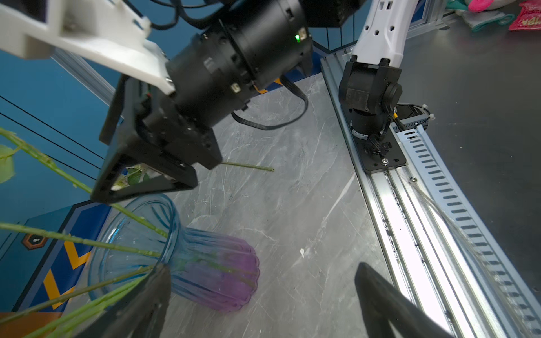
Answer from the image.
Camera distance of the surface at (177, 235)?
17.9 cm

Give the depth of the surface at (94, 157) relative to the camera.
62.1 cm

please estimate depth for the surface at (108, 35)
11.5 cm

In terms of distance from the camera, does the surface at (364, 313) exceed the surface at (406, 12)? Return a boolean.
false

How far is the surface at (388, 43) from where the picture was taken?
26.6 cm

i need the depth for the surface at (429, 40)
47.7 cm

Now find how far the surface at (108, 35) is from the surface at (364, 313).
19.9 cm

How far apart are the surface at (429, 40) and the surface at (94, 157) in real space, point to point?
102.0 cm

